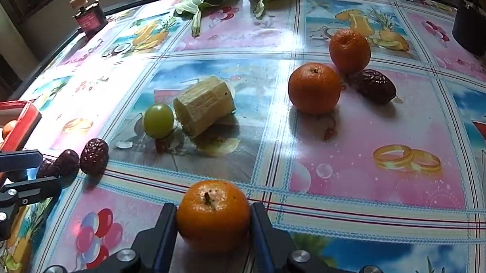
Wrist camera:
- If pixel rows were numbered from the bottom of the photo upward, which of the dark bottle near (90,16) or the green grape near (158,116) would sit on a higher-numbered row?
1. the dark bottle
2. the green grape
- 1
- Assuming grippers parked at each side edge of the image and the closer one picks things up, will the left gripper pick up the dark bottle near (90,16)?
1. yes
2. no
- 1
